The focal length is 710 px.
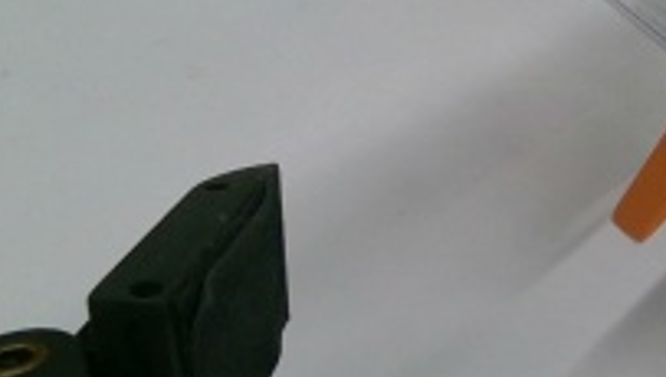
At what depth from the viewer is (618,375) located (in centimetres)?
22.1

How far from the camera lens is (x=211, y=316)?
3.12 inches

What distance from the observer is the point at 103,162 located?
25.9 cm

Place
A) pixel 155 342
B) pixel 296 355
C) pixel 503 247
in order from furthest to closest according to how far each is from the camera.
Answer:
1. pixel 503 247
2. pixel 296 355
3. pixel 155 342

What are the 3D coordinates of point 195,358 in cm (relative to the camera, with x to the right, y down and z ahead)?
(-1.4, 1.7, 7.5)

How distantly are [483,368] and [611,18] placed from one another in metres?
0.187

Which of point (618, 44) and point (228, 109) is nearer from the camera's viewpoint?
point (228, 109)

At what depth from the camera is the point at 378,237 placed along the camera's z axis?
24.7cm

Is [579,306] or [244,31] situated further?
[244,31]

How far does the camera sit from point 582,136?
277mm

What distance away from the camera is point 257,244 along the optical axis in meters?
0.093

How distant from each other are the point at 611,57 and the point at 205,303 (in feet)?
0.898

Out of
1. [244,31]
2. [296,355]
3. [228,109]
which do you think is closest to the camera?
[296,355]

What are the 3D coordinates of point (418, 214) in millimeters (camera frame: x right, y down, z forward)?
(31, 9, 253)

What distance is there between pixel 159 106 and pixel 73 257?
0.065 metres

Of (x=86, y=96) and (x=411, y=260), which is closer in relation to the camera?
(x=411, y=260)

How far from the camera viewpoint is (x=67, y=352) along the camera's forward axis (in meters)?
0.075

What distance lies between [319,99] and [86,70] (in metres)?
0.084

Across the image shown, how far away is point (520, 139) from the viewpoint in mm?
275

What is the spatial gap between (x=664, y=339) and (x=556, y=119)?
99 mm

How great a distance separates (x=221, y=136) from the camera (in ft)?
0.879

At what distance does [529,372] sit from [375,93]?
0.406 feet

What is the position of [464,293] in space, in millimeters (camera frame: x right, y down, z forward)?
(45, 36, 236)
